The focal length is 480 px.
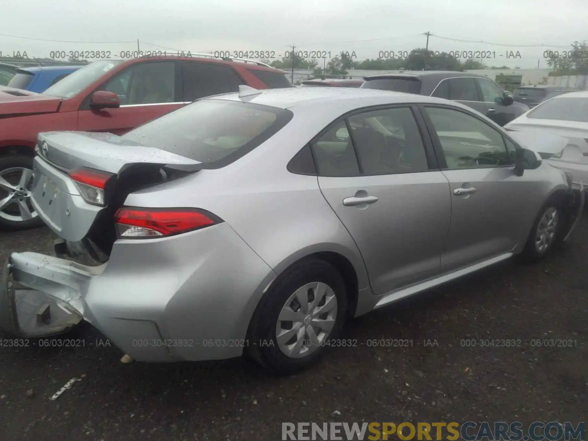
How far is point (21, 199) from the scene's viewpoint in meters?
4.64

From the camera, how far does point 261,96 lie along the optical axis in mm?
3271

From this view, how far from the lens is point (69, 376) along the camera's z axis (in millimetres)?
2653

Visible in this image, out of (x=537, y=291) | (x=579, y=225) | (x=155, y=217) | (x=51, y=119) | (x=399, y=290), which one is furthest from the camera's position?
(x=579, y=225)

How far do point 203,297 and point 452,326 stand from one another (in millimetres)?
1950

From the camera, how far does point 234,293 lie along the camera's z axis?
229cm

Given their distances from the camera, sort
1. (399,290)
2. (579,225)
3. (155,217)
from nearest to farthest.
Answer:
(155,217) → (399,290) → (579,225)

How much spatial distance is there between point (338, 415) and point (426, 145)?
1.84 metres

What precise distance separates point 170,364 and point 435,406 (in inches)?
58.9

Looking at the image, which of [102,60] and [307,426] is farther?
[102,60]

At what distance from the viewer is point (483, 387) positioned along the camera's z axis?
2.74 meters

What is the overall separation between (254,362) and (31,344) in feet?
4.60

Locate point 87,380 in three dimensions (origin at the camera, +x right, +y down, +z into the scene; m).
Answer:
(-1.12, 0.87, 2.62)

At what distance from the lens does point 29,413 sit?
2.36 m

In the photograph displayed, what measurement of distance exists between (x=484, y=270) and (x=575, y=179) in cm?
242

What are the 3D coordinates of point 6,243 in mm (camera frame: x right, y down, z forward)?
(-2586, 209, 4345)

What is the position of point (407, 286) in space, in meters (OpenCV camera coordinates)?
(0.75, 0.44, 3.22)

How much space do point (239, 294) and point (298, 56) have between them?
24043 millimetres

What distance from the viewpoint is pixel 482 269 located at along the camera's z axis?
148 inches

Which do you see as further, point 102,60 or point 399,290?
point 102,60

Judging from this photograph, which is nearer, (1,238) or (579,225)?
(1,238)

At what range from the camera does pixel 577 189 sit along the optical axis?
15.1 feet

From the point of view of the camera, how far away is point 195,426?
234cm
